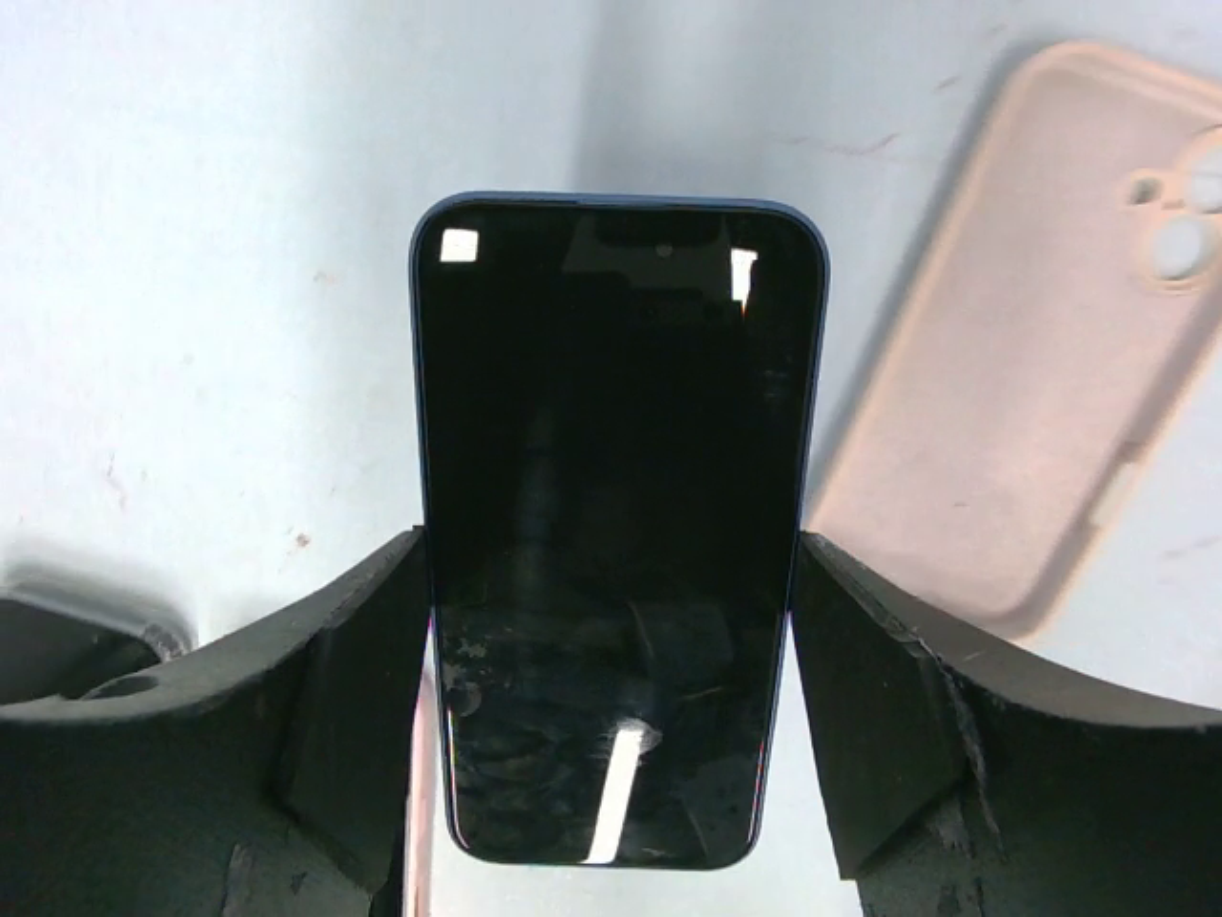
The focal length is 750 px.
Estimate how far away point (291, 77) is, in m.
0.21
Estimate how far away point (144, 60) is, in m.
0.21
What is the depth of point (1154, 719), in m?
0.06
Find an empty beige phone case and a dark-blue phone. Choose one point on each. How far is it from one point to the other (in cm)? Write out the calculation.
Empty beige phone case: at (1022, 344), depth ≈ 20.5 cm
Dark-blue phone: at (615, 516), depth ≈ 13.8 cm
Offset across the image ≈ 12.0 cm
Depth offset = 20.5 − 13.8 = 6.7 cm
Distance = √(offset across the image² + depth offset²) = √(12.0² + 6.7²) = 13.7 cm
